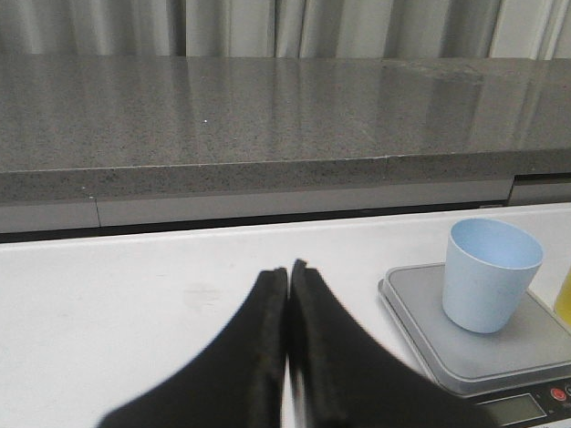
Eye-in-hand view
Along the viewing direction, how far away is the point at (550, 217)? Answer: 65.8 cm
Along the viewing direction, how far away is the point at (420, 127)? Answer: 68.9 cm
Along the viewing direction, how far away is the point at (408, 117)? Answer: 73.0 cm
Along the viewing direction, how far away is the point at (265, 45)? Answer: 107.5 cm
